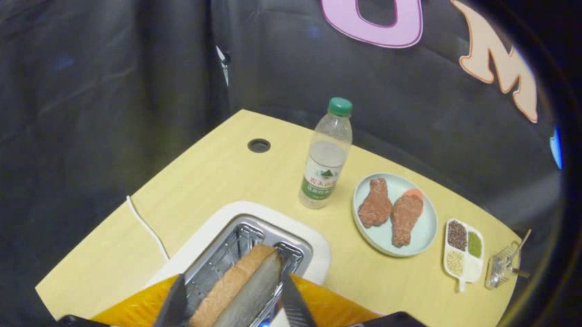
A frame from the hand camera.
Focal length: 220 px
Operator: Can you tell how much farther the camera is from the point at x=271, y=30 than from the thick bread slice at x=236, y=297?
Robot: 44.0 cm
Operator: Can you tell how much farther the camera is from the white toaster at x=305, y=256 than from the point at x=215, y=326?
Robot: 9.3 cm
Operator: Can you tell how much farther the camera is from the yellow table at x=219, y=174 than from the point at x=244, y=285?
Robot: 35.7 cm
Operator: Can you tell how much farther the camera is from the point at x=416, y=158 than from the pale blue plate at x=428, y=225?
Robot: 22.2 cm
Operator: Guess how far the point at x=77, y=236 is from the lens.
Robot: 43.6 cm
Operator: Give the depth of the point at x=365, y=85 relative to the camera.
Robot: 56.0 cm
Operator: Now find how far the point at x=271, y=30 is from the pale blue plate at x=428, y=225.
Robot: 68.0 cm
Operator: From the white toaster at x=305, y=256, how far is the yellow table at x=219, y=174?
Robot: 33.9 cm
